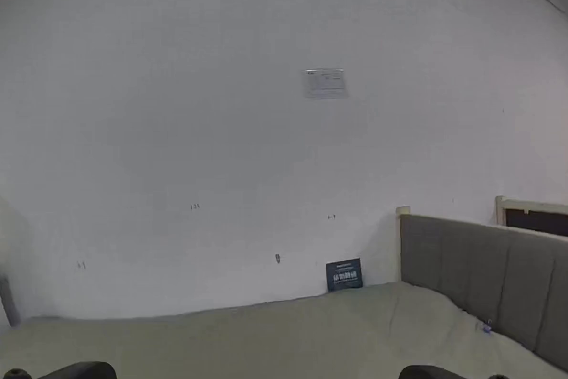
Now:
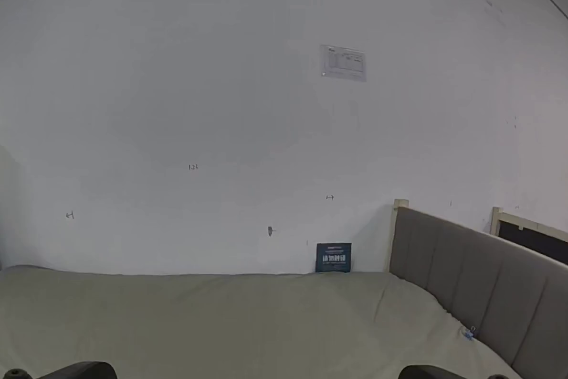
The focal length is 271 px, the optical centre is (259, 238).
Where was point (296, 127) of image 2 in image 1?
[288, 154]
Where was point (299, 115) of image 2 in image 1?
[290, 141]
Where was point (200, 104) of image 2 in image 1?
[193, 144]
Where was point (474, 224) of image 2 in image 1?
[479, 218]
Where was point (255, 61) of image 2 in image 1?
[240, 95]
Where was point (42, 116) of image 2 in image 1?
[44, 172]
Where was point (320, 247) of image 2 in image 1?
[329, 267]
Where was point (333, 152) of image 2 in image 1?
[328, 172]
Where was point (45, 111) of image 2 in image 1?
[47, 167]
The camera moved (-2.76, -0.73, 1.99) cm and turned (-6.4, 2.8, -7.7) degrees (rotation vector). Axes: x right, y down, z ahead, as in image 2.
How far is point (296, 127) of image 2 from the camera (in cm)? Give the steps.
Same point in image 1: (288, 154)
Lens distortion: too large to triangulate
Depth ≈ 110.5 cm
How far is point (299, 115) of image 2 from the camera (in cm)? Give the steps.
Same point in image 1: (290, 141)
Lens distortion: too large to triangulate
Depth ≈ 109.2 cm
